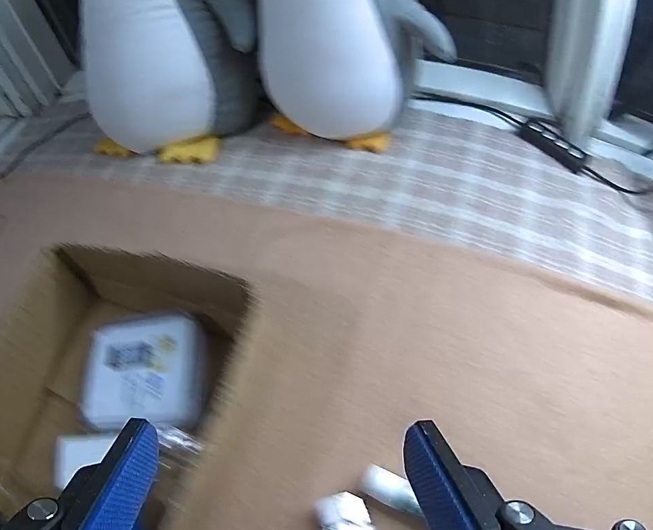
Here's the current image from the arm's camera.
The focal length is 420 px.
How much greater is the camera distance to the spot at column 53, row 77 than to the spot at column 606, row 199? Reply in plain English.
The depth gap between the spot at column 606, row 199 and the farther spot at column 53, row 77 is 21.7 cm.
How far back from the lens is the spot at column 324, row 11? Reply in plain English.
The distance from the camera to the spot at column 324, row 11 is 25.5 cm.
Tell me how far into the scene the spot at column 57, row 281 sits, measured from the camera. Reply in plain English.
The spot at column 57, row 281 lies at roughly 24.7 cm from the camera.
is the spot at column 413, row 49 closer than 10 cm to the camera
no
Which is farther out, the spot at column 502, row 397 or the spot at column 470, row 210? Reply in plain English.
Checking the spot at column 502, row 397 against the spot at column 470, row 210, the farther from the camera turns out to be the spot at column 470, row 210.
